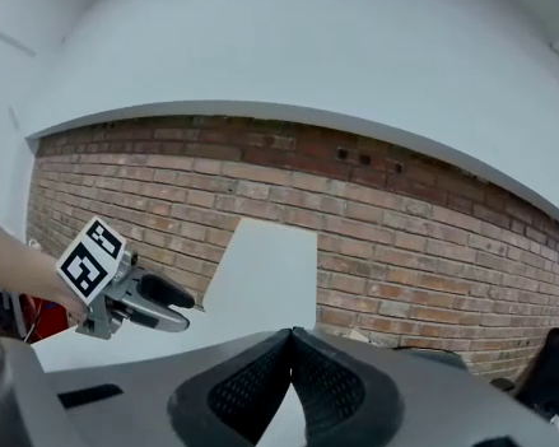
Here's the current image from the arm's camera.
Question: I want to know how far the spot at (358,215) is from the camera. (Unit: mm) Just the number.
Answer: 575

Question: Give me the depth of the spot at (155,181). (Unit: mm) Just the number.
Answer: 689

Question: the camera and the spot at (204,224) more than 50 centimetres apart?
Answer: yes

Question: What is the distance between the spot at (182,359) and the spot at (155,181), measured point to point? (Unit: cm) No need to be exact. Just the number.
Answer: 80

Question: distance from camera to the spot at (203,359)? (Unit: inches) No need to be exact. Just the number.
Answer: 3

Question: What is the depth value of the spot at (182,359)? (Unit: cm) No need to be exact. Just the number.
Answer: 7

